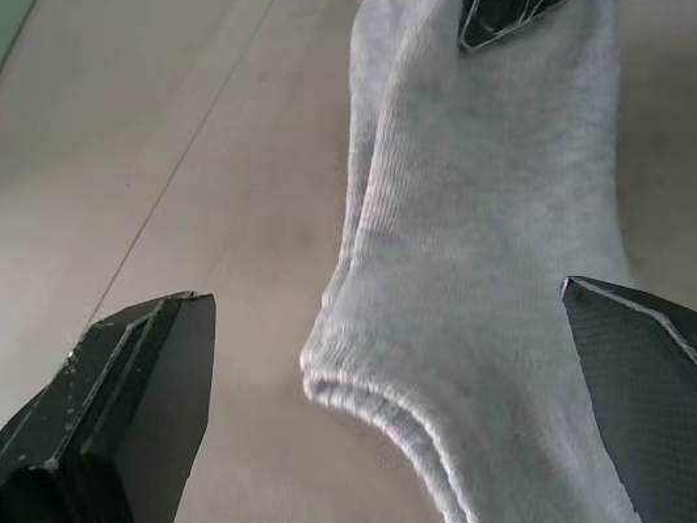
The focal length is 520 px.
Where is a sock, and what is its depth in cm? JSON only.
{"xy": [441, 343], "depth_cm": 11.7}
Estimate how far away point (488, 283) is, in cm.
12.5
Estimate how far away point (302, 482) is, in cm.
12.0
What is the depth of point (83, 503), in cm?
5.7
